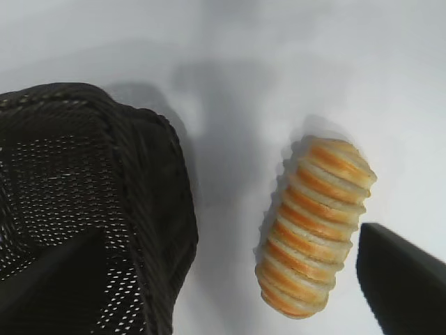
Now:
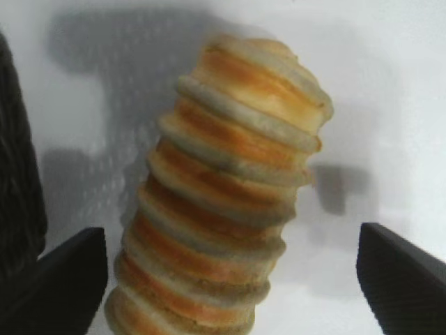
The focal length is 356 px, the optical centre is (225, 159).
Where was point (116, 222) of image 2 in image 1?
[257, 230]
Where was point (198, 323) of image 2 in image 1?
[308, 276]
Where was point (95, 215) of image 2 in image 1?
[245, 226]
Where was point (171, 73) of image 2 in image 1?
[291, 153]
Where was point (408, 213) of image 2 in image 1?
[423, 233]
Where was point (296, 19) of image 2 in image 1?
[359, 130]
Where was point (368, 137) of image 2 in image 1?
[399, 191]
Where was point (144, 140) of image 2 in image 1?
[275, 187]
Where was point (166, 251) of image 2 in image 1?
[292, 240]
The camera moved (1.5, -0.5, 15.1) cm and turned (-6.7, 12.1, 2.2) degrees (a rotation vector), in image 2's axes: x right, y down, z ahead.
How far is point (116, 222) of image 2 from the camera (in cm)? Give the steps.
In image 1: (257, 230)
Lens distortion: small
Without the rotation = (257, 230) rotated by (6.7, -12.1, -2.2) degrees = (183, 188)
Shift in x = 183 - 116 = 67 px
Pixels from centre = 183 - 225 = -42 px
Depth = (focal length * move right - pixels from centre * move ahead) / shift = (356 * 1.5 - (-42) * 15.1) / 67 = (534 - (-634.2)) / 67 = 1168.2 / 67 = 17.4 cm
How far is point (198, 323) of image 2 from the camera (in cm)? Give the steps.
In image 1: (308, 276)
Lens distortion: small
Without the rotation = (308, 276) rotated by (6.7, -12.1, -2.2) degrees = (233, 227)
Shift in y = 227 - 323 = -96 px
Pixels from centre = 227 - 159 = 68 px
Depth = (focal length * move down - pixels from centre * move ahead) / shift = (356 * (-0.5) - 68 * 15.1) / (-96) = (-178 - 1026.8) / (-96) = -1204.8 / (-96) = 12.5 cm
